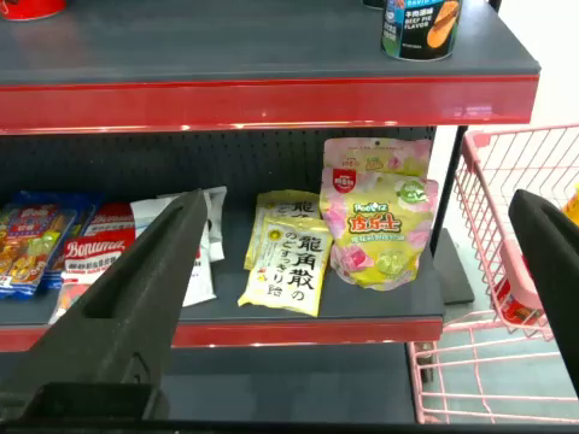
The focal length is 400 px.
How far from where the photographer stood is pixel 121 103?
349mm

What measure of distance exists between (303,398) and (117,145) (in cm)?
70.2

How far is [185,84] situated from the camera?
0.337 meters

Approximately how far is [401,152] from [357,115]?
1.053 ft

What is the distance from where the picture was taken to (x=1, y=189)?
2.861 feet

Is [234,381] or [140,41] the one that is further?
[234,381]

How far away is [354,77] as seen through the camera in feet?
1.066

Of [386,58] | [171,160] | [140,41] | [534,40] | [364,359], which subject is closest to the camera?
[386,58]

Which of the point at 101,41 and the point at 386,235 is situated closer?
the point at 101,41

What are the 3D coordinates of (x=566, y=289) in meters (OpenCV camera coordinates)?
(0.064, 0.017, 0.086)

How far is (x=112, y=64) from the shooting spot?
365 millimetres

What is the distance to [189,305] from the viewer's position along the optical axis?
0.674m

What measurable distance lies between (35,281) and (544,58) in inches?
111.24

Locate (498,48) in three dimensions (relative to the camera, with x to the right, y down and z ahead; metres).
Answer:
(0.187, -0.151, 0.337)

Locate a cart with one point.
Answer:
(569, 130)

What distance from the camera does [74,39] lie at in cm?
41.9

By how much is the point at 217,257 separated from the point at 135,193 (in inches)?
10.55

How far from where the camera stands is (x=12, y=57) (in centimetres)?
39.5
